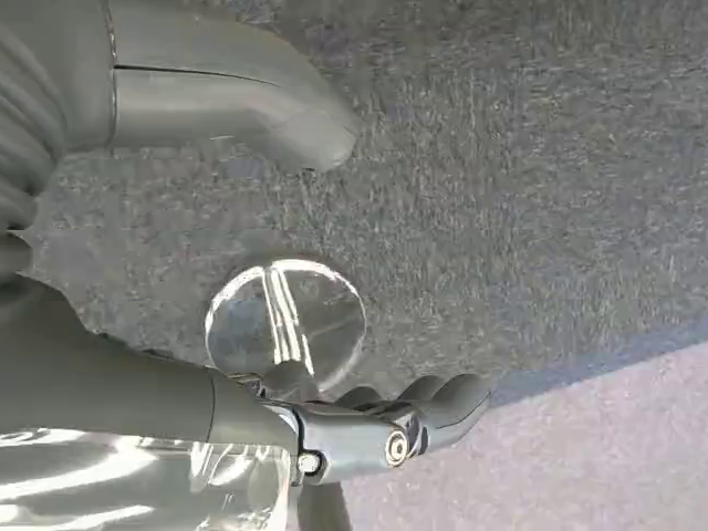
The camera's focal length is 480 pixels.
How far from the camera would you say pixel (x=392, y=71) is?
roughly 817 mm
Where in the image do you see any carpet, and how far from the camera (in mm)?
(x=578, y=177), 1003 mm
